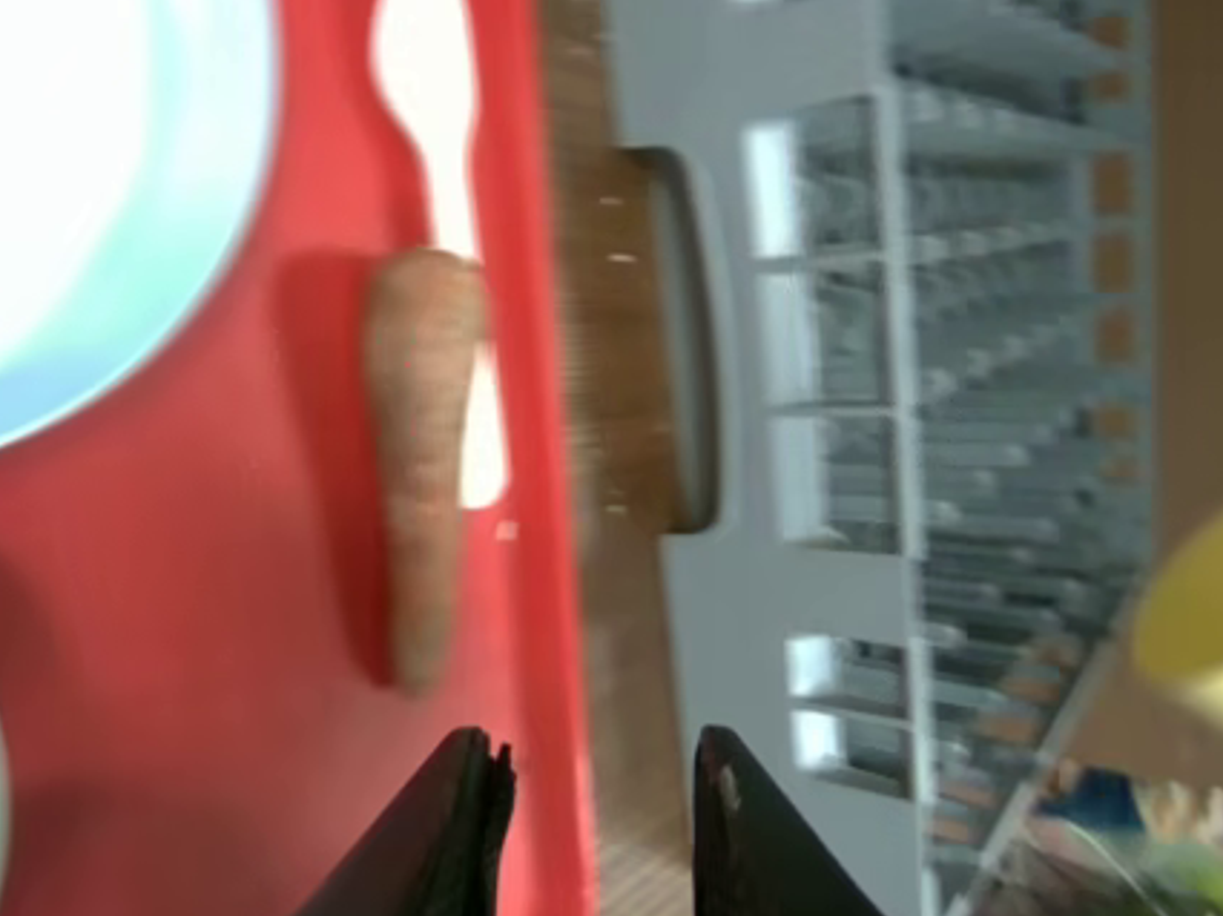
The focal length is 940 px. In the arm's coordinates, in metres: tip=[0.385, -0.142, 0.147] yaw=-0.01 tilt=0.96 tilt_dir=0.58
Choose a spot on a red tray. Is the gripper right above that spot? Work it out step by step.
Red tray: pixel (144, 558)
Going straight down, the gripper lands at: (25, 607)
Error right in the picture ≈ 0.025 m
Error up in the picture ≈ 0.008 m
Picture right, in the arm's axes = (cos(yaw), sin(yaw)) = (cos(-0.01), sin(-0.01)) = (1.000, -0.010)
Picture up, in the arm's axes = (-sin(yaw), cos(yaw)) = (0.010, 1.000)
Move = error right · picture right + error up · picture up = 0.025 · (1.000, -0.010) + 0.008 · (0.010, 1.000) = (0.025, 0.008) m
Goal = tip + move = (0.385, -0.142) + (0.025, 0.008) = (0.410, -0.134) m
Length of the move = √(0.025² + 0.008²) = 0.026 m
Lined up (within 0.02 m)? 0.026 ≥ 0.02, so no
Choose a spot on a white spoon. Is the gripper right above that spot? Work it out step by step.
White spoon: pixel (423, 67)
Going straight down, the gripper lands at: (25, 607)
Error right in the picture ≈ 0.094 m
Error up in the picture ≈ 0.144 m
Picture right, in the arm's axes = (cos(yaw), sin(yaw)) = (cos(-0.01), sin(-0.01)) = (1.000, -0.010)
Picture up, in the arm's axes = (-sin(yaw), cos(yaw)) = (0.010, 1.000)
Move = error right · picture right + error up · picture up = 0.094 · (1.000, -0.010) + 0.144 · (0.010, 1.000) = (0.095, 0.143) m
Goal = tip + move = (0.385, -0.142) + (0.095, 0.143) = (0.480, 0.001) m
Length of the move = √(0.095² + 0.143²) = 0.172 m
Lined up (within 0.02 m)? 0.172 ≥ 0.02, so no
